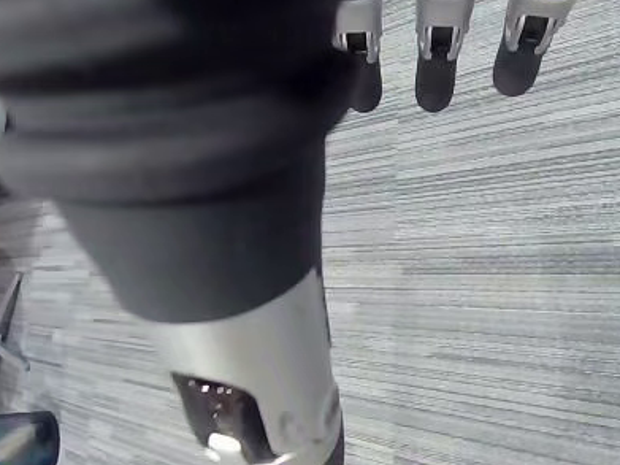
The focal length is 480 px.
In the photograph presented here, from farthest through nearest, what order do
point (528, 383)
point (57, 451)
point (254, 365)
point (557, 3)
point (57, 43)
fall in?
point (57, 451) > point (528, 383) > point (557, 3) > point (254, 365) > point (57, 43)

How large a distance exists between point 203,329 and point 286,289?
1.2cm

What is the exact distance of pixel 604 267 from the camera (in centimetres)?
53.3

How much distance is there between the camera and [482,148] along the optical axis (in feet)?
2.158

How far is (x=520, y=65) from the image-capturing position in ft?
0.500

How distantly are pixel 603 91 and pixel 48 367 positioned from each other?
1601 mm

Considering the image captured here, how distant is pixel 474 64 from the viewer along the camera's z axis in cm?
68.9

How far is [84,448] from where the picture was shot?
1.286 metres

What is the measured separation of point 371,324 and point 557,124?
0.393 m

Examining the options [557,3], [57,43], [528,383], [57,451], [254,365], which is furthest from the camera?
[57,451]

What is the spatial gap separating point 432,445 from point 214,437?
65.5 centimetres

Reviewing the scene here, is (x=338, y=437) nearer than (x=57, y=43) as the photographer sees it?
No

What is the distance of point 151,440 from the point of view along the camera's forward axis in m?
1.094

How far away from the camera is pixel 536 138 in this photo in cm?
60.8

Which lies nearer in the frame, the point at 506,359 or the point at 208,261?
the point at 208,261

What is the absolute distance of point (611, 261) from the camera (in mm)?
529

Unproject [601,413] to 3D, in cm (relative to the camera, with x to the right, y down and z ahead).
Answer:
(33.2, 20.6, 51.5)

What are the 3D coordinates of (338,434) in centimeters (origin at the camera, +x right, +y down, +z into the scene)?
(0.5, 3.6, 8.5)

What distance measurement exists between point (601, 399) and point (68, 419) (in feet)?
4.405

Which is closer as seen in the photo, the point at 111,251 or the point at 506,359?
the point at 111,251

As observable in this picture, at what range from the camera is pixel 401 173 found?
74.7cm

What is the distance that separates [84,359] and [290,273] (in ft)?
4.856

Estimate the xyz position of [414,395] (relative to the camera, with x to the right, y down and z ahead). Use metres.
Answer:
(0.151, 0.234, 0.676)
